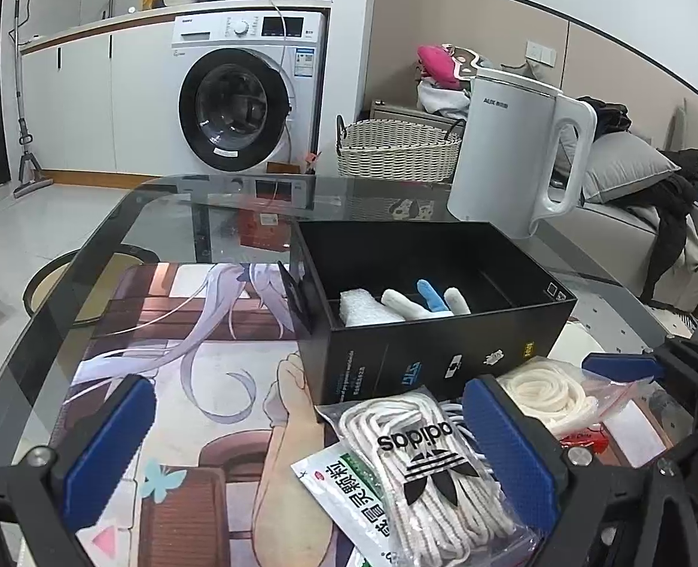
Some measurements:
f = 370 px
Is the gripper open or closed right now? open
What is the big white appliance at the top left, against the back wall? a washing machine
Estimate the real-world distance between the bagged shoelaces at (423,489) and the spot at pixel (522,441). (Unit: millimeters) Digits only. 78
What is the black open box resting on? a glass table with an anime-print mat
